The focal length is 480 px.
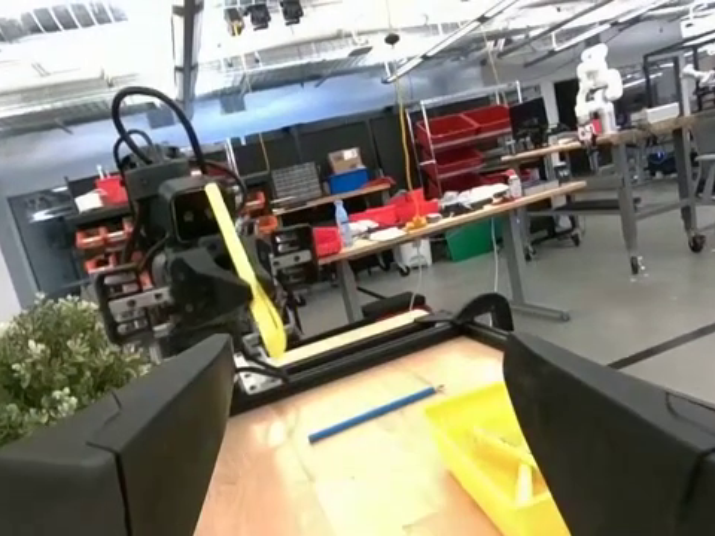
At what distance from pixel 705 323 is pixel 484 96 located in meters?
3.647

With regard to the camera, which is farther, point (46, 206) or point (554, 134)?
point (46, 206)

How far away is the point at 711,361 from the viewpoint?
7.096 feet

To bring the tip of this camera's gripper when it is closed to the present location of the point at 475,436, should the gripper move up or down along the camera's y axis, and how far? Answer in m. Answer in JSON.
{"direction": "down", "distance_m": 0.132}

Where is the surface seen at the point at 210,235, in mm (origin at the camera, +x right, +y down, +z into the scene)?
(-128, -28, 406)

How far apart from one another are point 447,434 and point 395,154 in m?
4.893

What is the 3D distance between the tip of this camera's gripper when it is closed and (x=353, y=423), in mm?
462

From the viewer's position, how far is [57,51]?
3.643 m

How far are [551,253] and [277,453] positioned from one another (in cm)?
451.7

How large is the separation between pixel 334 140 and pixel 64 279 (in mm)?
3080

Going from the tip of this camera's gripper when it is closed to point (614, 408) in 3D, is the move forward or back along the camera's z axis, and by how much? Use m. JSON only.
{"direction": "back", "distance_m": 0.037}

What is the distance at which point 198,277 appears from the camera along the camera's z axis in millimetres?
340

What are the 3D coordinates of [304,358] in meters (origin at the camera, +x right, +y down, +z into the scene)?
(-0.083, 0.139, 0.735)

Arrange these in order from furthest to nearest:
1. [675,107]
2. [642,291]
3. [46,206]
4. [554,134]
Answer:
[46,206], [554,134], [675,107], [642,291]

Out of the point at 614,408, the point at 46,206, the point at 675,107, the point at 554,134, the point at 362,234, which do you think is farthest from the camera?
the point at 46,206

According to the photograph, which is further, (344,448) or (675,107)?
(675,107)

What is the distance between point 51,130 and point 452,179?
13.502ft

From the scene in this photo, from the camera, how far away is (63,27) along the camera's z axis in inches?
131.42

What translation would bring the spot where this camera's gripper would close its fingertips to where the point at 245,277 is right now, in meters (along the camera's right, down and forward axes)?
(-0.081, -0.012, 0.219)

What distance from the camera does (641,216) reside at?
11.521ft

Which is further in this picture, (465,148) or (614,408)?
(465,148)

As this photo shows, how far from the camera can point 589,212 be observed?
3786 millimetres

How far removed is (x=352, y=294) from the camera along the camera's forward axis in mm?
2760

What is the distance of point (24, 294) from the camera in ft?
14.626

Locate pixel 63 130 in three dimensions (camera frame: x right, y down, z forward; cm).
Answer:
(-300.5, -140.7, 464.4)

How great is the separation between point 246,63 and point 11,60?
79.83 inches

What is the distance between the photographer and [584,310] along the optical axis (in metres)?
3.053
